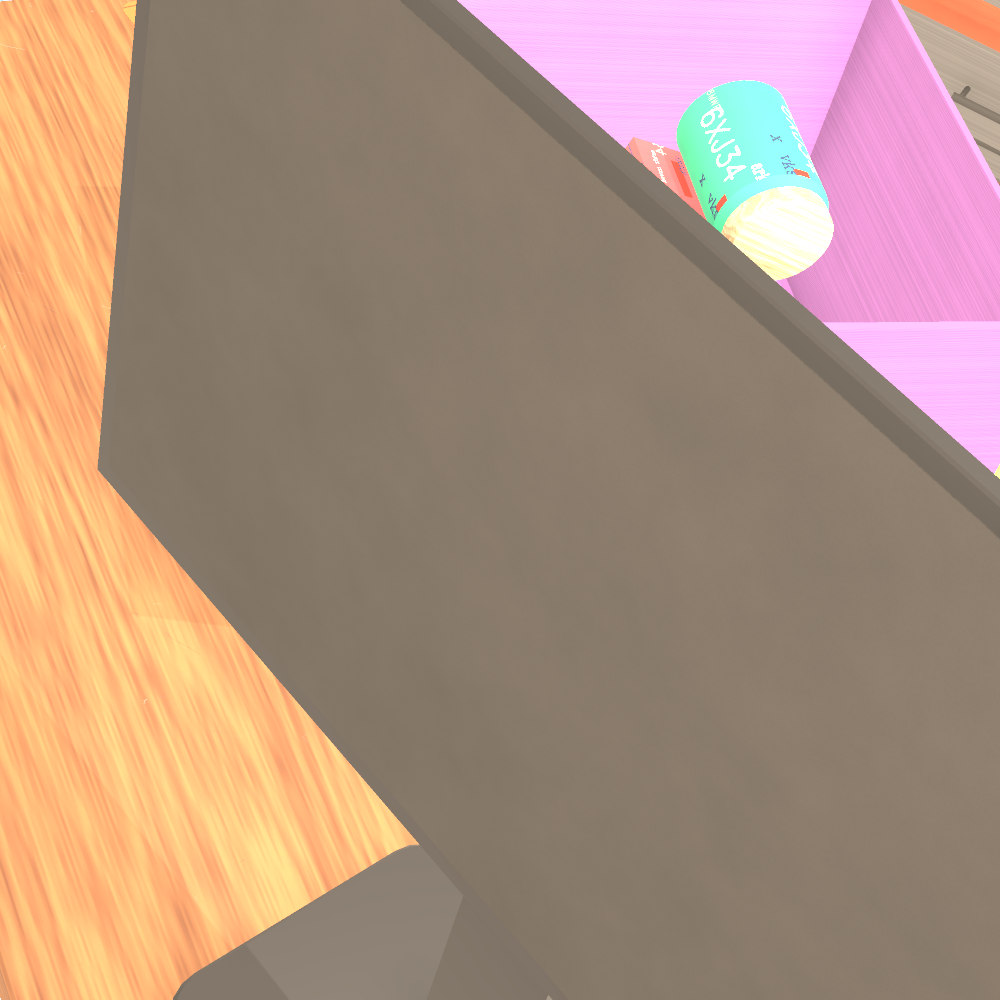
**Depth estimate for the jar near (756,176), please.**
114.7 centimeters.

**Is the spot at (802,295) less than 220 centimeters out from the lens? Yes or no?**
Yes.

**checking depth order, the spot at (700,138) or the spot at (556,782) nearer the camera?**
The spot at (556,782).

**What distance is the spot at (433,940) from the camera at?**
99.0 centimeters.

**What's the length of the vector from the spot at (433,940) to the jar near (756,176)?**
45.3 centimeters.

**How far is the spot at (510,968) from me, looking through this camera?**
86.0 centimeters.

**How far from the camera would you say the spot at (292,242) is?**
75.0 centimeters.

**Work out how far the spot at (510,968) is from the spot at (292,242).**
31.7 centimeters.

